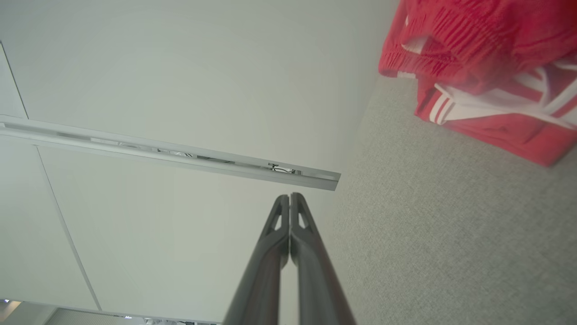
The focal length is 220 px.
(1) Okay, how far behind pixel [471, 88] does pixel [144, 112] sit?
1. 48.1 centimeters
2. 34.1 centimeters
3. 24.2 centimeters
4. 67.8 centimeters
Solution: 2
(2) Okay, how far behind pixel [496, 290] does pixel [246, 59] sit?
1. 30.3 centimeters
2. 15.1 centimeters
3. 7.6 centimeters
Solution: 1
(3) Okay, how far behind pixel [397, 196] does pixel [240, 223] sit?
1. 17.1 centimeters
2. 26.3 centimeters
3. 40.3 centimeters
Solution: 3
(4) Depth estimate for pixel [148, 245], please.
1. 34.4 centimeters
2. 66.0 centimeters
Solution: 2
